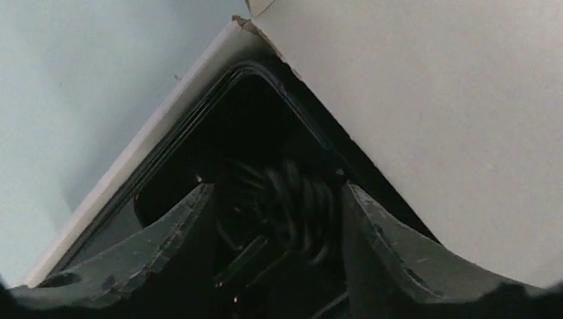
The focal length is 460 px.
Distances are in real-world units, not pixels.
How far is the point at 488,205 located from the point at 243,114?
0.360ft

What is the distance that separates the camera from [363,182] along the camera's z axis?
0.529ft

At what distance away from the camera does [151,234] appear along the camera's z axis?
10.1 cm

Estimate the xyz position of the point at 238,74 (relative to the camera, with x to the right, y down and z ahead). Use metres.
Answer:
(-0.018, -0.036, 0.191)

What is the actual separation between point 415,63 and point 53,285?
12.6 cm

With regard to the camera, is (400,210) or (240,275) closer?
(400,210)

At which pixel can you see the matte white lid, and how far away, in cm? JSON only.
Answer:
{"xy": [485, 78], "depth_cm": 14.4}

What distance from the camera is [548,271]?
0.432ft

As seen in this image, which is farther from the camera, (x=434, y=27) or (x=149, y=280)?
(x=434, y=27)

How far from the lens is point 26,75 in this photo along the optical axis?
1.186 ft

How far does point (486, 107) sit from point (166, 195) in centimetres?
15.3

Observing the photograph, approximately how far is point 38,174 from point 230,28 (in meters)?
0.241

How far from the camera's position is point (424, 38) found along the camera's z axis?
0.153 m

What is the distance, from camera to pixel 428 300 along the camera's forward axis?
0.210ft

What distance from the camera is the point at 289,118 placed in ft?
0.614

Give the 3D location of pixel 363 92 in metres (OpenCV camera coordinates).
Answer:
(0.028, -0.023, 0.158)

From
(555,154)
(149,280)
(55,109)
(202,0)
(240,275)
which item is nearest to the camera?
(149,280)

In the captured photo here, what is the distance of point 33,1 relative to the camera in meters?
0.361
